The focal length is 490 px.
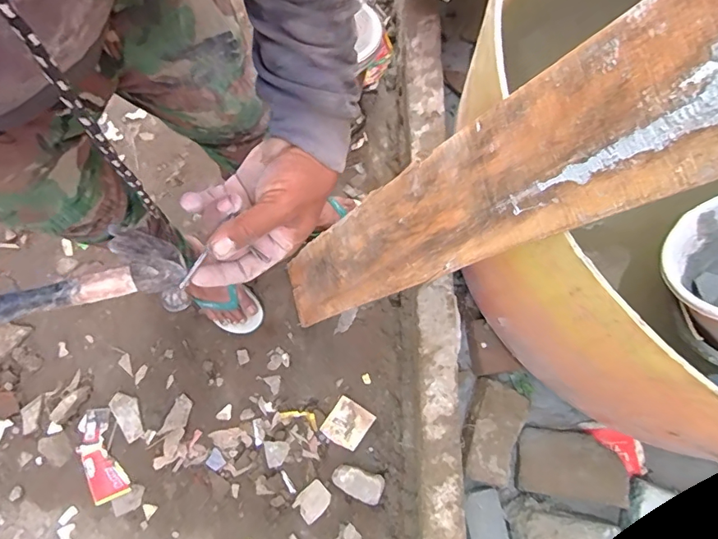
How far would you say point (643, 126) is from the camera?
0.445 metres

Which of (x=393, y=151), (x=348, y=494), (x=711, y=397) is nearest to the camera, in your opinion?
(x=711, y=397)

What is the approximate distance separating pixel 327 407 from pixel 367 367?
0.442 ft

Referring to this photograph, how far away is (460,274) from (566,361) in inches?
12.00

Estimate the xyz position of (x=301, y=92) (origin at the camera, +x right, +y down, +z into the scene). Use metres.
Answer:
(-0.047, -0.145, 0.400)

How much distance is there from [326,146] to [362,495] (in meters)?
0.889

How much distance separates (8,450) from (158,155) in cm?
80.8

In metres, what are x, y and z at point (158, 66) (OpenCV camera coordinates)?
(-0.238, -0.241, 0.581)

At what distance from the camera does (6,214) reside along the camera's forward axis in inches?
24.27

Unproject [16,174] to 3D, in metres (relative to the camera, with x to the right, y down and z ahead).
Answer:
(-0.381, -0.106, 0.543)

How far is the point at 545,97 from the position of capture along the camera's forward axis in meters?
0.521

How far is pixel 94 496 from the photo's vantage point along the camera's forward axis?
3.689ft

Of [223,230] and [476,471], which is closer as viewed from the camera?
[223,230]

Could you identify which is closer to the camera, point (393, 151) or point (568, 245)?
point (568, 245)

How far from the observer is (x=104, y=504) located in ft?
3.703

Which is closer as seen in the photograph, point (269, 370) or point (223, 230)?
point (223, 230)

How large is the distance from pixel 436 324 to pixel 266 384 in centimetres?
49.8

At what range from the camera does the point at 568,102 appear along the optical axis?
1.639 ft

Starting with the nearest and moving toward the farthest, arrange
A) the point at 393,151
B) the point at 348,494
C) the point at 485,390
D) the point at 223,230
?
the point at 223,230
the point at 485,390
the point at 348,494
the point at 393,151

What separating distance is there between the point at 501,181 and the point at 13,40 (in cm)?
48.2

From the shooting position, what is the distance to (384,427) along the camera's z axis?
3.733ft

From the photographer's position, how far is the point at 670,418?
2.098 ft

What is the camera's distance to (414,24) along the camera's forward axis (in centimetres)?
102.3
